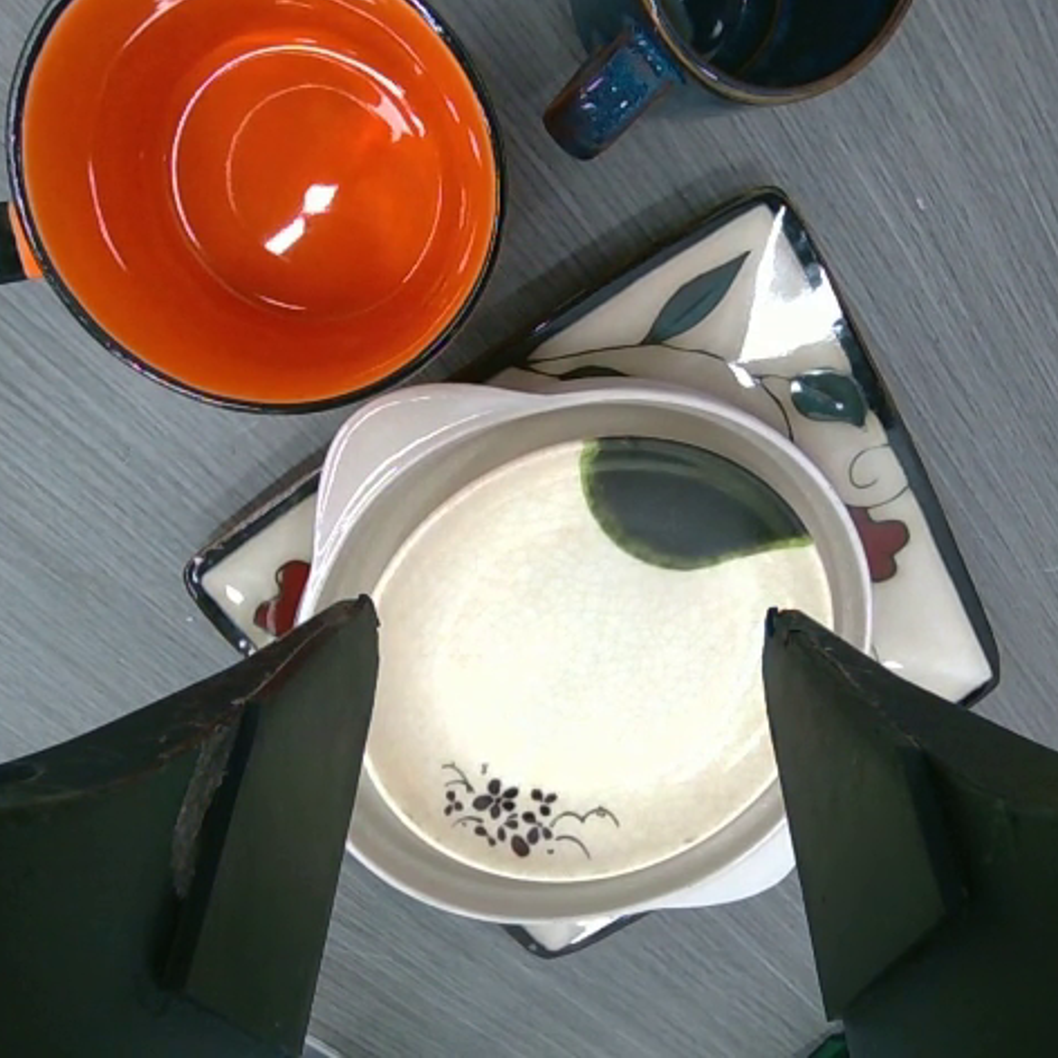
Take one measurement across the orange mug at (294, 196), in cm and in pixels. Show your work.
Physical span ~ 8.8 cm
Edge pixels: (12, 196), (503, 196)
Span in pixels = 503 - 12 = 491 px
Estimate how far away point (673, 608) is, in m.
0.279
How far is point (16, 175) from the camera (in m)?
0.154
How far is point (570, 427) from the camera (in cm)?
23.9
